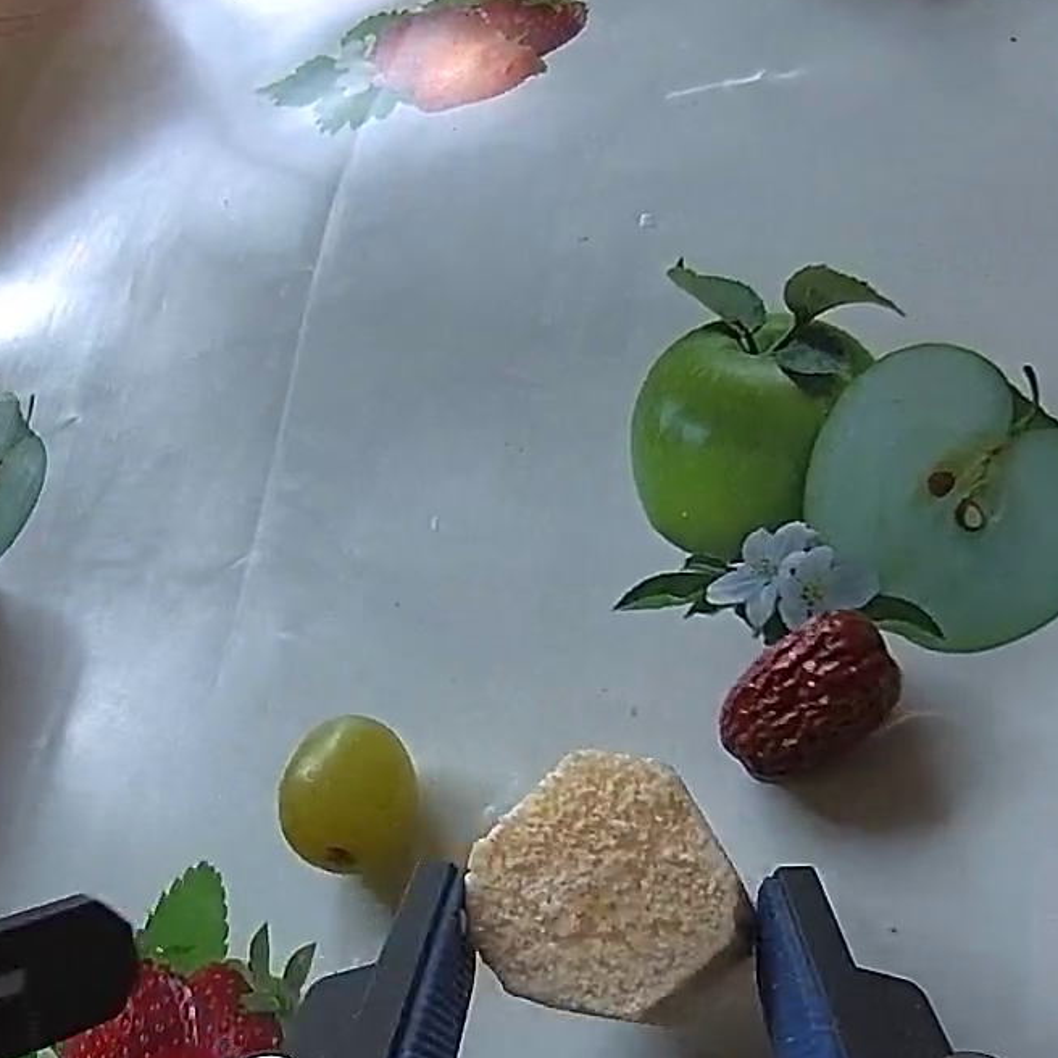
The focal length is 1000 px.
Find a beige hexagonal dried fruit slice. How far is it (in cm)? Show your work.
Location: (603, 891)
Edges: (497, 976), (702, 817)
Size in the image = √((702 - 497)² + (976 - 817)²) = 259 px
Actual size ≈ 3.2 cm
Depth = focal length × actual size / size in the image = 1000 × 3.2 / 259 = 12.4 cm
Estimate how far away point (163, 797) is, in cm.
18.6
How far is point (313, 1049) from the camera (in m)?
0.083
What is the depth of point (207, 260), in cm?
23.8
